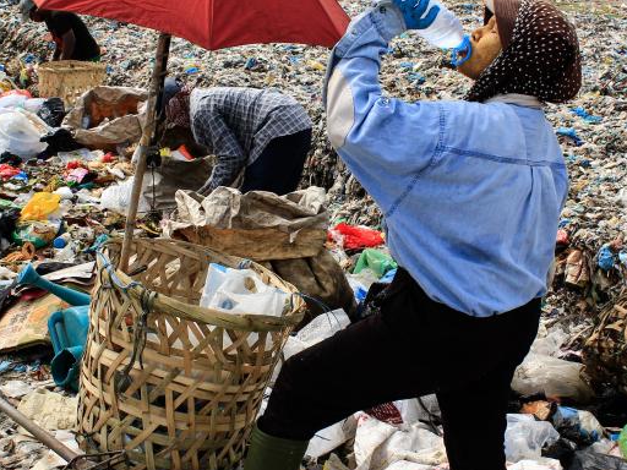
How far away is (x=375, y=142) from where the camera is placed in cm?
154

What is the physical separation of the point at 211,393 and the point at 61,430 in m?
0.90

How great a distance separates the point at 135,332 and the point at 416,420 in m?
1.43

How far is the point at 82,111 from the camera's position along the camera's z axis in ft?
20.8

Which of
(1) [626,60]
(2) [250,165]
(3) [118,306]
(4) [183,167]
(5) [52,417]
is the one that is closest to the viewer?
(3) [118,306]

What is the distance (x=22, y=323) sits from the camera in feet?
10.9

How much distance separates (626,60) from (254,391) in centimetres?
808

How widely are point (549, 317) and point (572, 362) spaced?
73 cm

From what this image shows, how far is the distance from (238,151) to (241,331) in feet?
7.15

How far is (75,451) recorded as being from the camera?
256 cm

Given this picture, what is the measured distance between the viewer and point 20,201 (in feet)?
17.0

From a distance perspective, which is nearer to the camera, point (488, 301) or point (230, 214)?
point (488, 301)

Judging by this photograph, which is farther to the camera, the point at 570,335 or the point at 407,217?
the point at 570,335

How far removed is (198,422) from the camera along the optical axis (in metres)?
2.21

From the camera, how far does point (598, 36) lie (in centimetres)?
1104

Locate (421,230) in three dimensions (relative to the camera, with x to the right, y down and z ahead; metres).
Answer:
(0.23, -0.01, 1.65)

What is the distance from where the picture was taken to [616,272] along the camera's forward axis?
439 centimetres

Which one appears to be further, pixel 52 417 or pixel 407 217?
pixel 52 417

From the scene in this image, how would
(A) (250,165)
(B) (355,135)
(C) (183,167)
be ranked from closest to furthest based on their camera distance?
(B) (355,135) → (A) (250,165) → (C) (183,167)

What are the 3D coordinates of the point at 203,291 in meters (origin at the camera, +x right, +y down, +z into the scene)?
(-0.34, 0.18, 2.42)

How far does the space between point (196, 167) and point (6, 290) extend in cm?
178

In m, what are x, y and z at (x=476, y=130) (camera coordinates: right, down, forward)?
(0.34, -0.22, 1.59)

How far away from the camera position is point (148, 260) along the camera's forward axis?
258 cm
